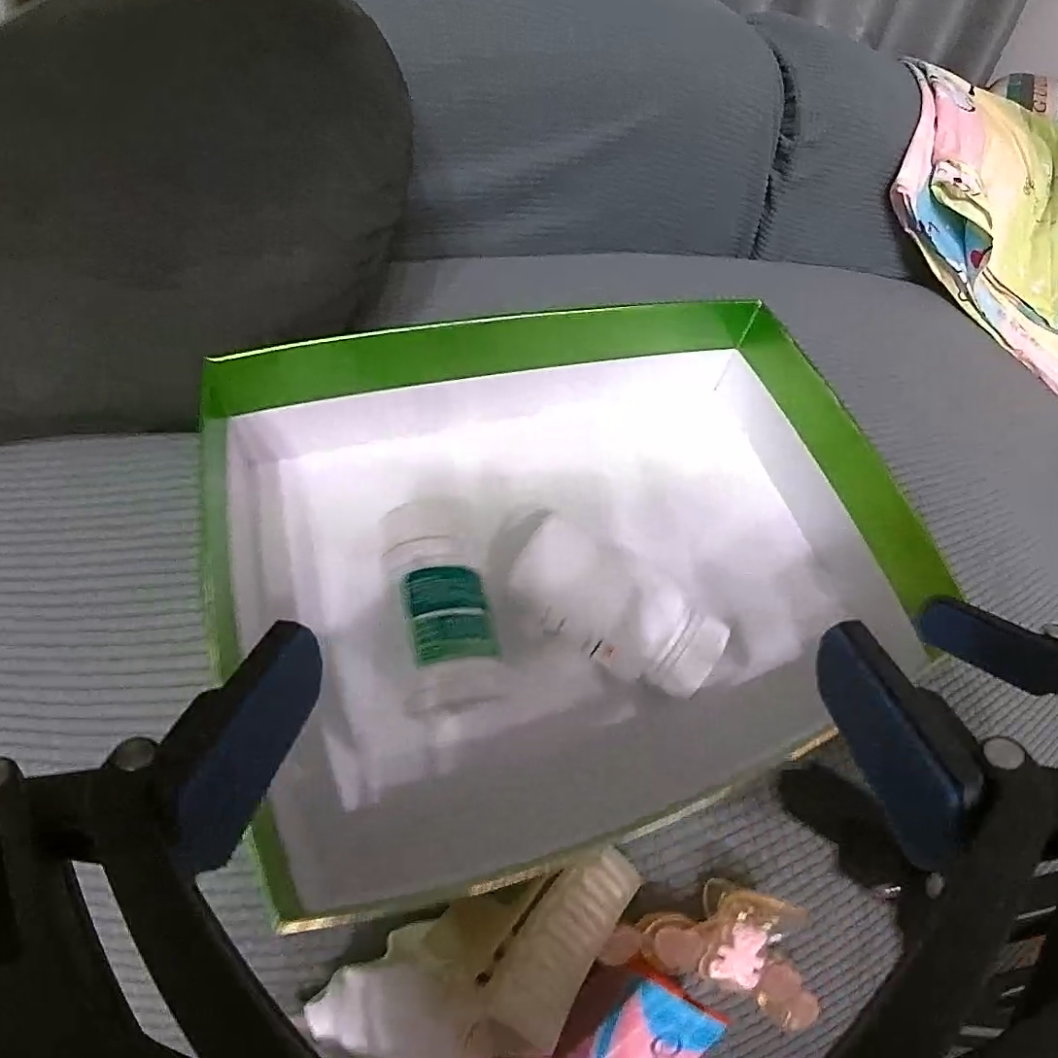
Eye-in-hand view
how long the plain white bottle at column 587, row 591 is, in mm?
Looks like 81 mm.
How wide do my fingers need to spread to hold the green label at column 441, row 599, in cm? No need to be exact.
It's about 3 cm across.
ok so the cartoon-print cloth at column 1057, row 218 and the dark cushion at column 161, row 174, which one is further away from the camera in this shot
The cartoon-print cloth is farther.
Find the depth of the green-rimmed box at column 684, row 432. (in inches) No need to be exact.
The camera is 12 in from the green-rimmed box at column 684, row 432.
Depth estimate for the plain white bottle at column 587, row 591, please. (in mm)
Somewhere near 204 mm.
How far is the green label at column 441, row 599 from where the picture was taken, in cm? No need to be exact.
Roughly 19 cm.
